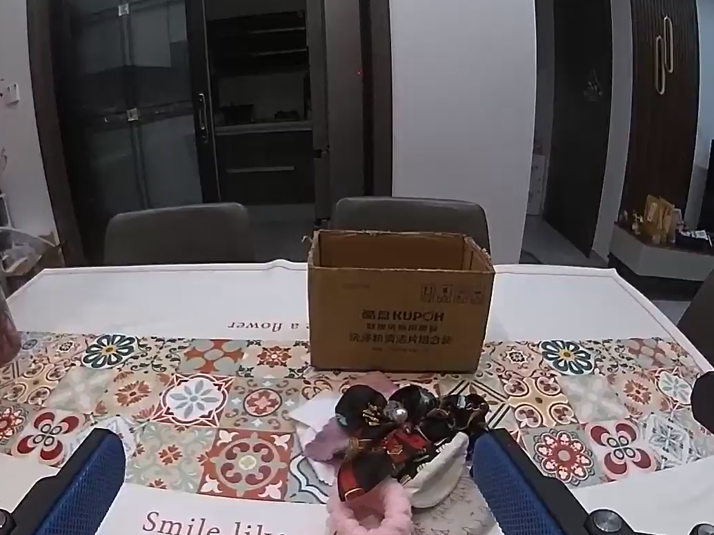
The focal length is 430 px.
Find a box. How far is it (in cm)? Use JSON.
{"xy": [393, 301], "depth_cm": 50.7}
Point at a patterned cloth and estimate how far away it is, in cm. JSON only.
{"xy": [597, 410], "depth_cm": 45.3}
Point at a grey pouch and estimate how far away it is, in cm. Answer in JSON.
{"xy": [450, 525], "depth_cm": 33.0}
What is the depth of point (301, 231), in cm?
318.8
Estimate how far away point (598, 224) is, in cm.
247.9
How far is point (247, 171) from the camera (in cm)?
352.6
